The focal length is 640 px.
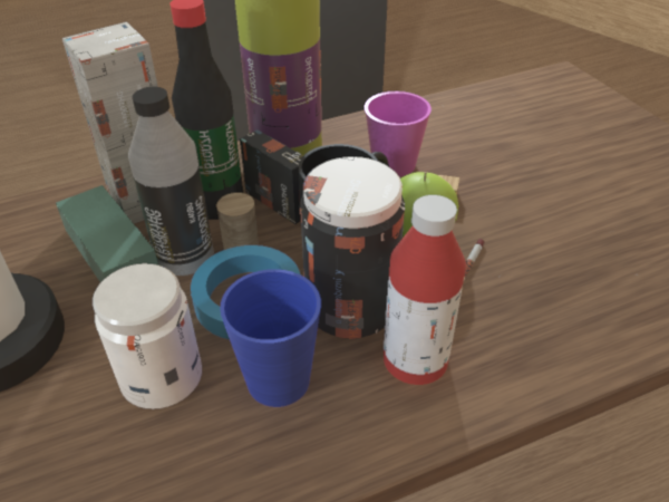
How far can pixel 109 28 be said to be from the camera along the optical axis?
2.060 feet

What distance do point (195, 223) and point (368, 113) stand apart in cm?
24.3

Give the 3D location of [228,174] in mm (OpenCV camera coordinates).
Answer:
(-114, -81, 683)

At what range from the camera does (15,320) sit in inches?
21.60

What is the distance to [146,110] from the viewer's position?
0.540m

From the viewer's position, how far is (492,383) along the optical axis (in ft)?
1.810

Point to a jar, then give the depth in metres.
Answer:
(351, 242), 0.503 metres

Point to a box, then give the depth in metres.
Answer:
[272, 174], 0.689 metres

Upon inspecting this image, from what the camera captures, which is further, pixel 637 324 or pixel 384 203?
pixel 637 324

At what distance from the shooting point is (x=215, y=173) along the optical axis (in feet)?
2.211

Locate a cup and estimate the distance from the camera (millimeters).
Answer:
(269, 318), 542 millimeters

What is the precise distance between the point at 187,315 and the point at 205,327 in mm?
96

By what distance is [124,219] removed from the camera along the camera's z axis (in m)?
0.654

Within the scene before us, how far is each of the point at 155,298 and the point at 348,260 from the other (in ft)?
0.501

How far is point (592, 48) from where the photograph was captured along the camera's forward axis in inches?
102.89

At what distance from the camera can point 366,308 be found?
21.91 inches

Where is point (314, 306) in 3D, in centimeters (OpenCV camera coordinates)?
(-1.5, 4.3, 49.9)

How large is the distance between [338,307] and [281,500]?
16.4 centimetres
